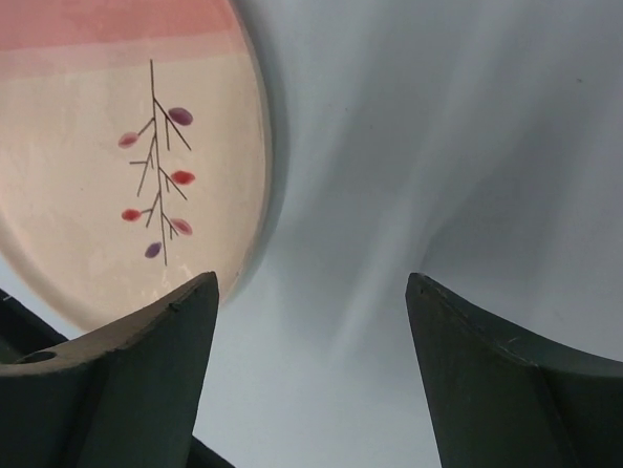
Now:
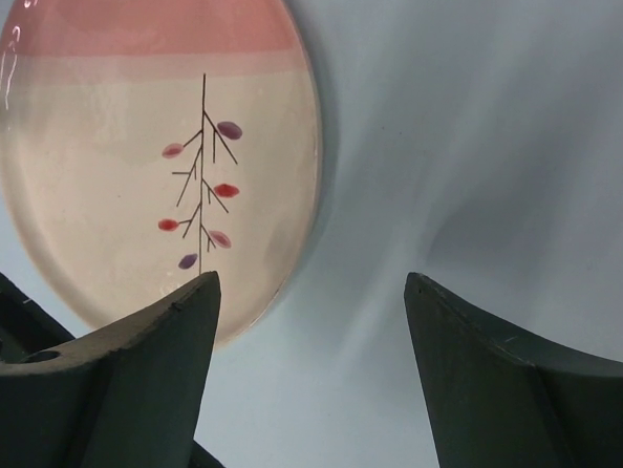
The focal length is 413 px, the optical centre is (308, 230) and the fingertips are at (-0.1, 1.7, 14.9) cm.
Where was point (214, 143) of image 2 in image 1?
[167, 130]
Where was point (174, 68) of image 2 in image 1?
[121, 56]
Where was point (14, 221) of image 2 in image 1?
out of view
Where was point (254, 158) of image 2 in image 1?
[206, 144]
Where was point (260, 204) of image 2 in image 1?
[216, 189]
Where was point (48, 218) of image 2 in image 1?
[16, 214]
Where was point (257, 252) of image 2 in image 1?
[217, 238]
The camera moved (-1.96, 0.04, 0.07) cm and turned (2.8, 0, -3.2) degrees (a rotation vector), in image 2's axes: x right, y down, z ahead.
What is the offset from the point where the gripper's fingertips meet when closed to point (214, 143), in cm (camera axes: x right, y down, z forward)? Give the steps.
Same point in image 1: (167, 130)
Lens distortion: small
Corrected for the turn = (167, 130) rotated by (-2.8, 0, 3.2) degrees = (174, 144)
Disparity in x = 174 − 214 = -40 px
Pixels from centre = 174 − 308 = -134 px
Depth = (focal length × move right − pixels from centre × move ahead) / disparity = (413 × (-1.96) − (-134) × 0.07) / (-40) = (-809.48 − (-9.38)) / (-40) = -800.1 / (-40) = 20.0 cm
Right of the camera = (x − centre x) × depth / focal length = (214 − 308) × 20.0 / 413 = -4.6 cm
Down from the camera = (y − centre y) × depth / focal length = (143 − 230) × 20.0 / 413 = -4.2 cm
From the fingertips = (right, down, depth) − fingertips = (-4.6, -4.2, 20.0) − (-0.1, 1.7, 14.9) = (-4.5, -5.9, 5.1) cm
Between the fingers? no
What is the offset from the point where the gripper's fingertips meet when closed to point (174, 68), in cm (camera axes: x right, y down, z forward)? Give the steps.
Same point in image 1: (121, 56)
Lens distortion: small
Corrected for the turn = (121, 56) rotated by (-2.8, 0, 3.2) degrees = (134, 69)
Disparity in x = 134 − 174 = -40 px
Pixels from centre = 134 − 308 = -174 px
Depth = (focal length × move right − pixels from centre × move ahead) / disparity = (413 × (-1.96) − (-174) × 0.07) / (-40) = (-809.48 − (-12.18)) / (-40) = -797.3 / (-40) = 19.9 cm
Right of the camera = (x − centre x) × depth / focal length = (174 − 308) × 19.9 / 413 = -6.5 cm
Down from the camera = (y − centre y) × depth / focal length = (68 − 230) × 19.9 / 413 = -7.8 cm
From the fingertips = (right, down, depth) − fingertips = (-6.5, -7.8, 19.9) − (-0.1, 1.7, 14.9) = (-6.4, -9.5, 5.0) cm
Between the fingers? no
